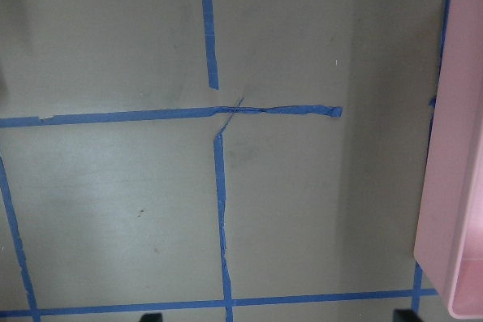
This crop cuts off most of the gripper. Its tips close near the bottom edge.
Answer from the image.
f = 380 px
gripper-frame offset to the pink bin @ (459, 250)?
0.181 meters right / 0.022 meters down / 0.185 meters forward
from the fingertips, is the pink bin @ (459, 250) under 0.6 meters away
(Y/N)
Y
